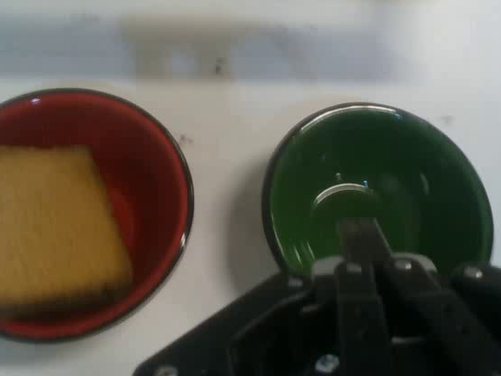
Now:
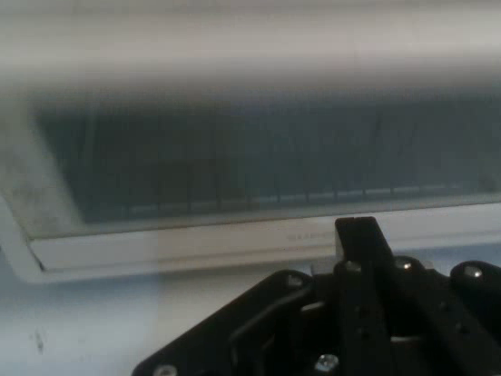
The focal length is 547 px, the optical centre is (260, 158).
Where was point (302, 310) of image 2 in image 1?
moved
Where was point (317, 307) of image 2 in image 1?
moved
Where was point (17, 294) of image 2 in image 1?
out of view
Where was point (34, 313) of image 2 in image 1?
out of view
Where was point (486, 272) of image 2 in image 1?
on the gripper
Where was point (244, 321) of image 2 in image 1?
on the gripper
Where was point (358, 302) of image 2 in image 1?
on the gripper
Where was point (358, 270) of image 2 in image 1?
on the gripper
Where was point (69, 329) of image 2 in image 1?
out of view
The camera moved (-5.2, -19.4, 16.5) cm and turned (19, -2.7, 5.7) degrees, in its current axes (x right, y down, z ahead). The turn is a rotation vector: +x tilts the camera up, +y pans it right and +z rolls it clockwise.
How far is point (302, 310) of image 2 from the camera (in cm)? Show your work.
Match in image 1: it moved, so can't triangulate
Estimated depth: about 12.9 cm
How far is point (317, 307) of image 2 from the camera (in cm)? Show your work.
Match in image 1: it moved, so can't triangulate
Estimated depth: about 13.0 cm
